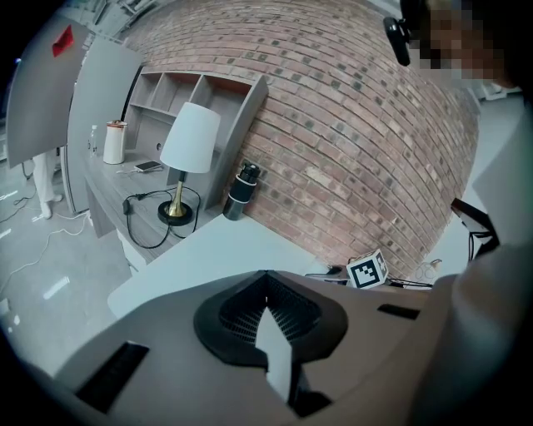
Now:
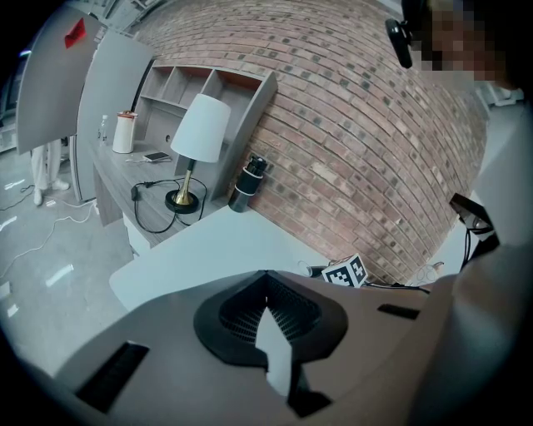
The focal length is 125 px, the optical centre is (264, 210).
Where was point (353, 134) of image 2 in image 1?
[346, 136]
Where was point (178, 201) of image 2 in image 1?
[171, 213]
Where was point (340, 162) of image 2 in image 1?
[334, 165]
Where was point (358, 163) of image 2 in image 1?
[352, 165]
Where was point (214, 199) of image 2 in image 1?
[208, 208]
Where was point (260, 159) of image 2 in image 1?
[253, 166]
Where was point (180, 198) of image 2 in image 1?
[173, 210]
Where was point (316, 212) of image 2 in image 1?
[311, 216]
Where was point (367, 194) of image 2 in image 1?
[362, 196]
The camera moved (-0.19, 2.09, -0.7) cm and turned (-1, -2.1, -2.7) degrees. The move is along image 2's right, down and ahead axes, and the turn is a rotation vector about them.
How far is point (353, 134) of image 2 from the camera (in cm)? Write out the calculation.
In image 1: (346, 136)
Lens distortion: too large to triangulate
Depth ≈ 42.1 cm
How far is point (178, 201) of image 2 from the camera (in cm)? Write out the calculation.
In image 1: (171, 213)
Lens distortion: too large to triangulate
Depth ≈ 40.7 cm
